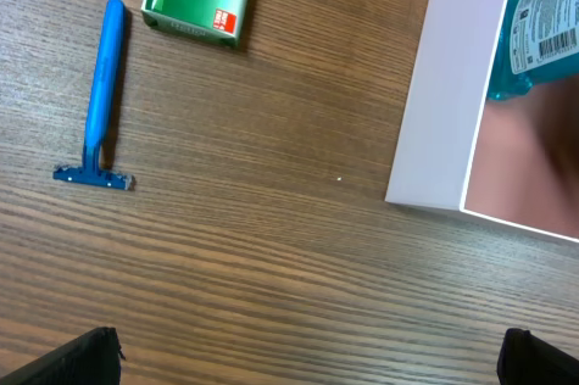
With the gripper at the image centre, which of its sides is less likely to bump the green packet seen at (201, 12), right or left?
Answer: right
If the camera had to face the bottle seen at (574, 29) squarely, which way would it rotate, right or left?
Answer: right
In a list sorted by decreasing x-coordinate, would an object exactly at the image centre come after or before the box seen at (567, 163)?
Answer: after
Which has fewer pixel columns between it and the image's right edge: the blue razor seen at (89, 176) or the bottle seen at (574, 29)?
Answer: the bottle
A puck slides from the green packet seen at (201, 12) horizontally toward the left border of the image. Will it go over the image's central vertical line?
Answer: no
